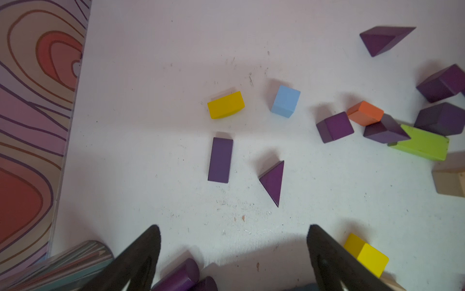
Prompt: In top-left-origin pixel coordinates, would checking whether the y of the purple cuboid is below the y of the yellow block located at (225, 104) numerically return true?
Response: no

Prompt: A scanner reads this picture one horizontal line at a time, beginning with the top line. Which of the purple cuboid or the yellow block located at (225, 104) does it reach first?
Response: the yellow block

